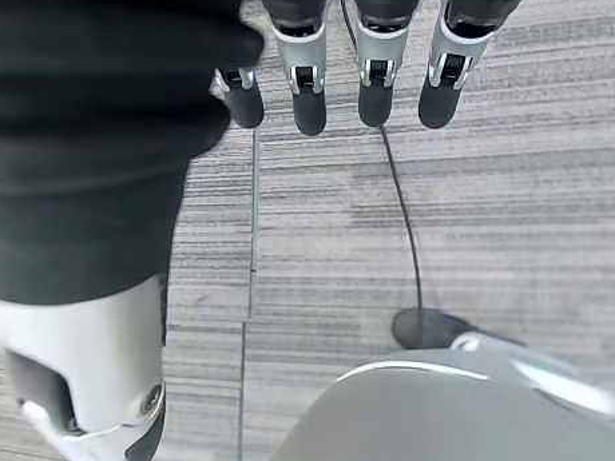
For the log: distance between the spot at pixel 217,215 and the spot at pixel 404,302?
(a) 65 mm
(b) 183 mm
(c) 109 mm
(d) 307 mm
d
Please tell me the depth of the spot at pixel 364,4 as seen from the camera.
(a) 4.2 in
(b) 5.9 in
a
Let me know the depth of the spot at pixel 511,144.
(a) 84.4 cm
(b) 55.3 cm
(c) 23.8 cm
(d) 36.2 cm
b
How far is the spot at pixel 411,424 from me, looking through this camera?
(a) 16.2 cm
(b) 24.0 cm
b
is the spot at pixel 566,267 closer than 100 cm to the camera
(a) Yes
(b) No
a
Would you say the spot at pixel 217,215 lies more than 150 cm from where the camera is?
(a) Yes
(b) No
b
